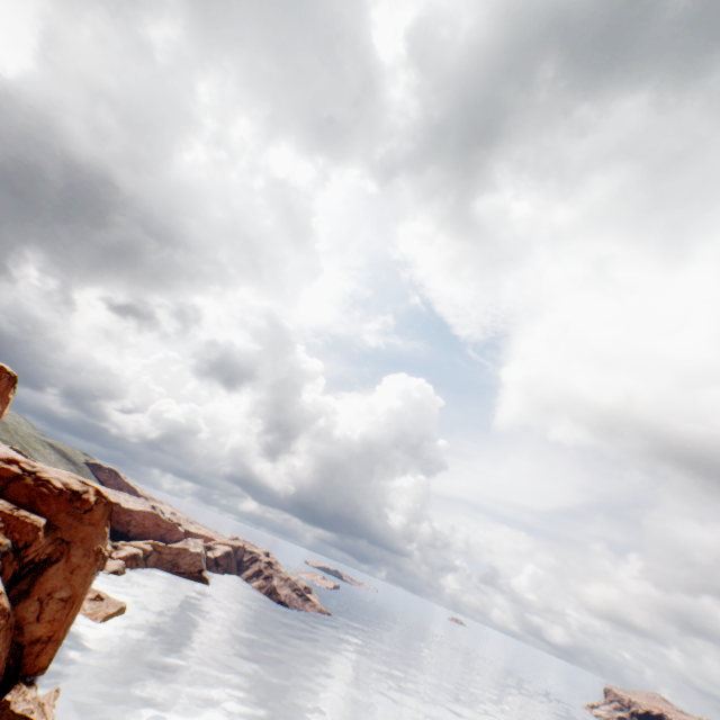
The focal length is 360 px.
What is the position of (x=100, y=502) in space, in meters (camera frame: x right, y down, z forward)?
(-35.79, 19.64, 49.69)

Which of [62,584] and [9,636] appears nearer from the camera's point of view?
[9,636]

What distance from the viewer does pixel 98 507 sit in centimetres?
4925

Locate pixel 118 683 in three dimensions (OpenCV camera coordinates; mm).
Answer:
(-30709, 41160, 45812)

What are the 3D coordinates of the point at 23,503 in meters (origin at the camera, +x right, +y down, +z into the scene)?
(-39.10, 16.65, 41.78)

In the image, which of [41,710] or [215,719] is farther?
[215,719]

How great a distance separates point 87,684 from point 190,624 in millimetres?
33778

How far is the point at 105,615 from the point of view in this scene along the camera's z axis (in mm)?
60375

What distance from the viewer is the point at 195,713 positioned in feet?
151

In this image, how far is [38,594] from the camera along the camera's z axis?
40750 millimetres

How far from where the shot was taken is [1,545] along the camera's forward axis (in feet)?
121

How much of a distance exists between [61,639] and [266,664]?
3949 centimetres

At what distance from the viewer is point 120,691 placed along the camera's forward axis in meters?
44.5

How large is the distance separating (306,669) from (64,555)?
5641 cm

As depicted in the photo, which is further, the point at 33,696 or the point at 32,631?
the point at 32,631

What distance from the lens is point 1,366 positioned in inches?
1543

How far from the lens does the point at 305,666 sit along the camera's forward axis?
76.0 meters

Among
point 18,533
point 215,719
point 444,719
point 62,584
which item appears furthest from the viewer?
point 444,719

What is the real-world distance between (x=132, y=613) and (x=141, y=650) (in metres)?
15.0

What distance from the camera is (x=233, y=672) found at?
60.9 m

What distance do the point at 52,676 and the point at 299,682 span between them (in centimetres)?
4224

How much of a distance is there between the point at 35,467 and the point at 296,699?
55.0 meters

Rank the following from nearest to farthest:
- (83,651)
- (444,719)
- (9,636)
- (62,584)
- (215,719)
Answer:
(9,636) → (62,584) → (215,719) → (83,651) → (444,719)
